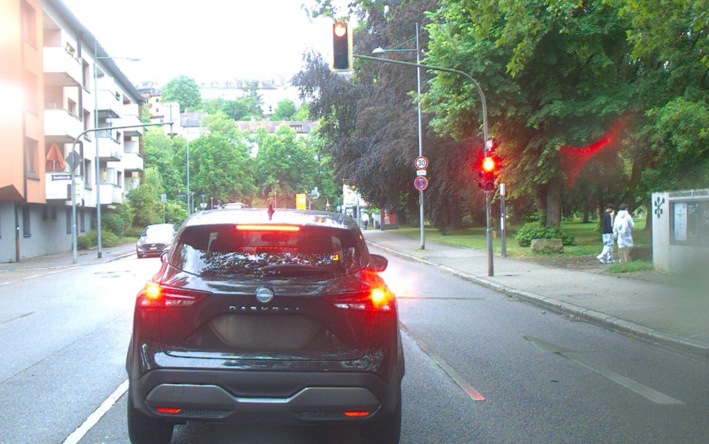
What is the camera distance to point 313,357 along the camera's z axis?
5.10 meters

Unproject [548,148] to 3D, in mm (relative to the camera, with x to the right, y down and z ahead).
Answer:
(7426, -2665, 33018)

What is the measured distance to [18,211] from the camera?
34.4 m

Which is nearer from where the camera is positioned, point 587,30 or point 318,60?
point 587,30

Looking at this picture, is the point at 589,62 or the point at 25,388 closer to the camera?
the point at 25,388

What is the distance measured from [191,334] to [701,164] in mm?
32066

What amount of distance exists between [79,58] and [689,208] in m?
36.4

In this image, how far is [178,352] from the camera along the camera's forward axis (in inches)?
197

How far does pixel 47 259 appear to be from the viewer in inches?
1445

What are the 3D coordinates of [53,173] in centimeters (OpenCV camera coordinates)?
(-1384, -211, 3832)

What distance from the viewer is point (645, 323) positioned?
12597 millimetres

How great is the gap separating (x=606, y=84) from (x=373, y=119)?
14758mm

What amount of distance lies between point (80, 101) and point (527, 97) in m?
25.5

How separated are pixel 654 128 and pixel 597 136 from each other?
2.19 metres

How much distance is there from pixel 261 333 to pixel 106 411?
253 centimetres

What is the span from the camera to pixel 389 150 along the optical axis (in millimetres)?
50367

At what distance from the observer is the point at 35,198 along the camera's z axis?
118 feet

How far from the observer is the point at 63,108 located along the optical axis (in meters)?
42.5

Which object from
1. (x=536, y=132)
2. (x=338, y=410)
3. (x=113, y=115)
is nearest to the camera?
(x=338, y=410)

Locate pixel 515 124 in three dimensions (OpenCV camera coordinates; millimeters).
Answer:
(6683, -3862, 35700)

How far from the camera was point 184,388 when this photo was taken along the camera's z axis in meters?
4.97

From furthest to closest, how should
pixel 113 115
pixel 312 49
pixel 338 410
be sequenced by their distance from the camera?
pixel 312 49 > pixel 113 115 > pixel 338 410

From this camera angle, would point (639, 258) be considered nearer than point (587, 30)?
Yes
